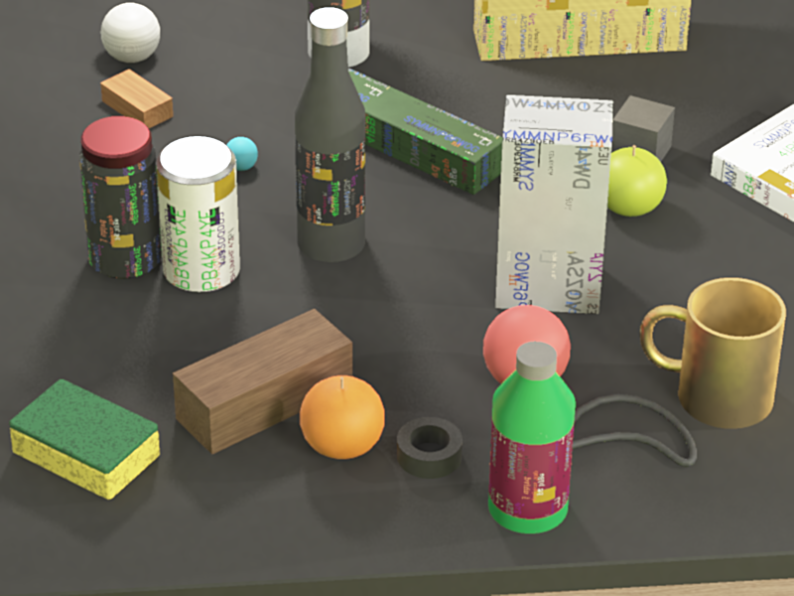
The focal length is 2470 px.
Looking at this photo, what's the depth of the point at [702, 524]? Say it as you would aloud.
Answer:
One hundred ninety centimetres.
what depth is the bottle at pixel [330, 148] at
Say it as you would aloud.
Answer:
Two hundred seven centimetres.
the depth at the jar at pixel [120, 197]? Say it as you would aloud.
Answer:
Two hundred seven centimetres.
Quick one: depth of the box at pixel [553, 203]? Say it as you would aloud.
Answer:
Two hundred three centimetres.
How far into the scene is the point at [624, 365], counting from the camera? Say it as you would aloud.
Answer:
Two hundred four centimetres.
Looking at this photo, what's the depth of the point at [38, 153]? Say it as you would aloud.
Answer:
Two hundred twenty-seven centimetres.
Which is nearer in depth, the point at [501, 123] or the point at [365, 523]?
Answer:
The point at [365, 523].
